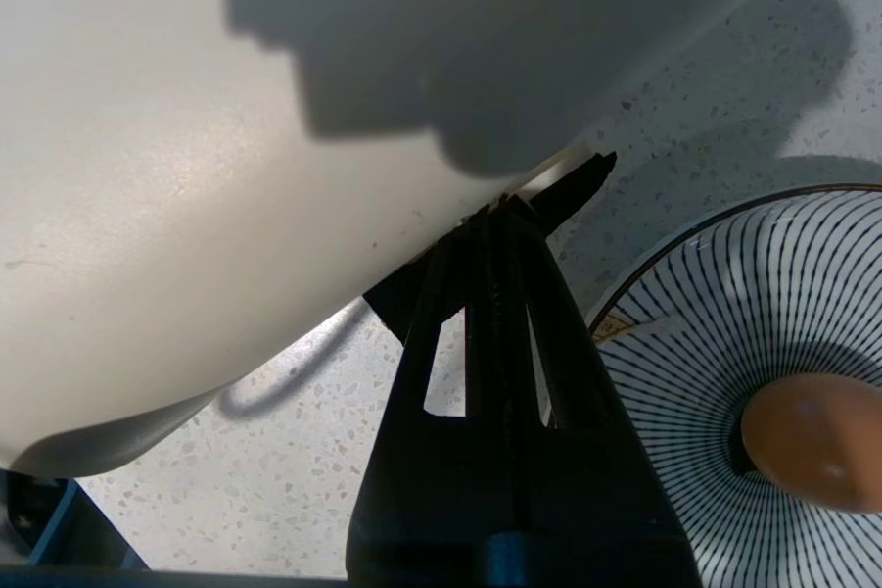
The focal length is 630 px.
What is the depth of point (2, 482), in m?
0.873
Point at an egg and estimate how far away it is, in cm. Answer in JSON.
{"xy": [839, 445], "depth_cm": 18.7}
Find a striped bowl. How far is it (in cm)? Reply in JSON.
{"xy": [860, 283], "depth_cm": 21.0}
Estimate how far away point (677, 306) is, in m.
0.209
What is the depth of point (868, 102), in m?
0.215
